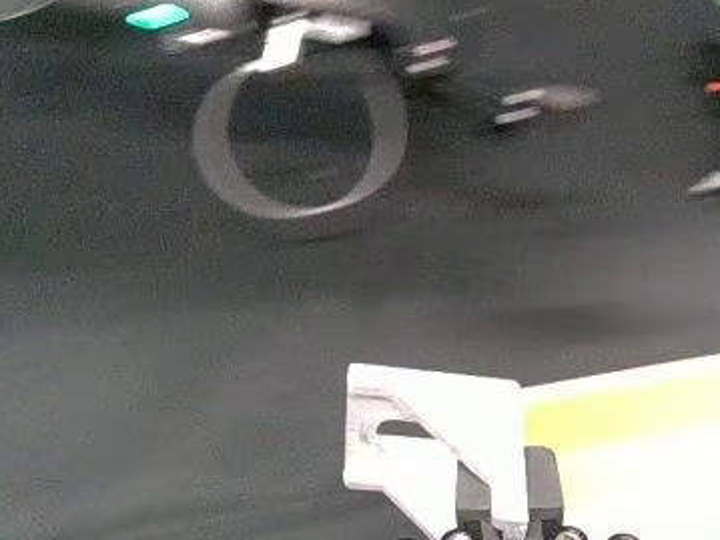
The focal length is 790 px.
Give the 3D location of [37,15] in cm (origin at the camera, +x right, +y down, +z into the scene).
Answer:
(-20.3, -16.1, 50.6)

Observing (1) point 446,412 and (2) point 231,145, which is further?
(2) point 231,145

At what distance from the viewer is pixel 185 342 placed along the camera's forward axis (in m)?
0.344

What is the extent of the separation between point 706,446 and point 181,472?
0.675 ft

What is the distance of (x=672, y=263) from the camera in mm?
391

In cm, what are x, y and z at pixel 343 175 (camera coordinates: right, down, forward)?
(-0.8, -5.0, 42.0)

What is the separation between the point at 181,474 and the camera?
0.999 feet

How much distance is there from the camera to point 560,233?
401 mm

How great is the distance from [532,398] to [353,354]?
0.289 ft

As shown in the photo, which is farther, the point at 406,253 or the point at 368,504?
the point at 406,253

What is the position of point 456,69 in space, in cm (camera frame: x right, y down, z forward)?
(4.0, -8.3, 32.0)

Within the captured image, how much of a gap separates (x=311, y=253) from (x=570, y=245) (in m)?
0.130

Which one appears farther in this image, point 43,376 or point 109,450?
point 43,376

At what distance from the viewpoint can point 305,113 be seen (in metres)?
0.454

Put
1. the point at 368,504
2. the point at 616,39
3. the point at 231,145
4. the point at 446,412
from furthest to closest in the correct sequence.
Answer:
the point at 616,39
the point at 231,145
the point at 368,504
the point at 446,412

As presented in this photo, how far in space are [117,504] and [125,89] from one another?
0.829 ft

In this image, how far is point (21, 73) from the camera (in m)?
0.463

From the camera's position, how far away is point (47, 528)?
0.290m

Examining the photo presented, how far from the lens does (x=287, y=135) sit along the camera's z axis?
43.9 cm

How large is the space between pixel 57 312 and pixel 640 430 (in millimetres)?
248

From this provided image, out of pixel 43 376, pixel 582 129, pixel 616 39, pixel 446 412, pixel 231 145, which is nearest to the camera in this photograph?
pixel 446 412

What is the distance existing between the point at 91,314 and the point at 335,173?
0.460ft

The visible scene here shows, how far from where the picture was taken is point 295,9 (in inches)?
12.49
